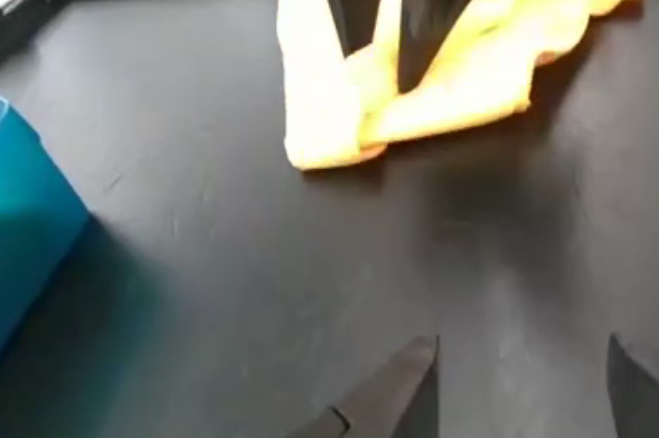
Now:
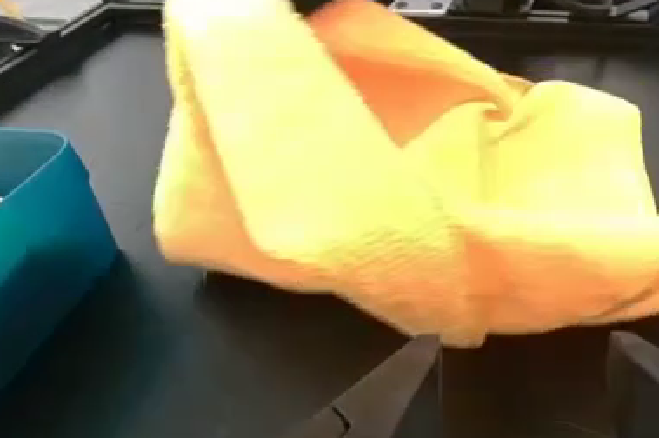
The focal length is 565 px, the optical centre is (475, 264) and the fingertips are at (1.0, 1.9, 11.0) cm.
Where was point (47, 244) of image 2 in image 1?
[11, 210]
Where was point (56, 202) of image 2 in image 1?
[10, 168]
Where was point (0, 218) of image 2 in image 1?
out of view
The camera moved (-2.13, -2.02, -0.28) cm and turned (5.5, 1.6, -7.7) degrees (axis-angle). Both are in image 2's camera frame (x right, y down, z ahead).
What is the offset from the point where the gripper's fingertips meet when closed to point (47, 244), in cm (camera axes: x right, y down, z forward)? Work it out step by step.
Same point in image 1: (11, 210)
Lens distortion: small
With the camera's turn undone = (11, 210) rotated by (-5.5, -1.6, 7.7) degrees = (-3, 200)
Disparity in x = -3 - 47 = -50 px
Pixels from centre = -3 - 475 = -478 px
Depth = (focal length * move right - pixels from centre * move ahead) / disparity = (565 * (-2.13) - (-478) * (-0.28)) / (-50) = (-1203.45 - 133.84) / (-50) = -1337.29 / (-50) = 26.7 cm
Right of the camera ~ -20.5 cm
Down from the camera ~ -1.0 cm
From the fingertips = (right, down, depth) - fingertips = (-20.5, -1.0, 26.7) - (1.0, 1.9, 11.0) = (-21.5, -2.9, 15.7) cm
Would the fingertips close on that exact spot? no
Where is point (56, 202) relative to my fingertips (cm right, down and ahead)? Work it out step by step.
Same point in image 1: (10, 168)
Lens distortion: small
With the camera's turn undone = (10, 168) rotated by (-5.5, -1.6, 7.7) degrees = (5, 159)
Disparity in x = 5 - 56 = -51 px
Pixels from centre = 5 - 475 = -470 px
Depth = (focal length * move right - pixels from centre * move ahead) / disparity = (565 * (-2.13) - (-470) * (-0.28)) / (-51) = (-1203.45 - 131.6) / (-51) = -1335.05 / (-51) = 26.2 cm
Right of the camera ~ -19.7 cm
Down from the camera ~ -2.9 cm
From the fingertips = (right, down, depth) - fingertips = (-19.7, -2.9, 26.2) - (1.0, 1.9, 11.0) = (-20.7, -4.8, 15.2) cm
Would the fingertips close on that exact spot? no
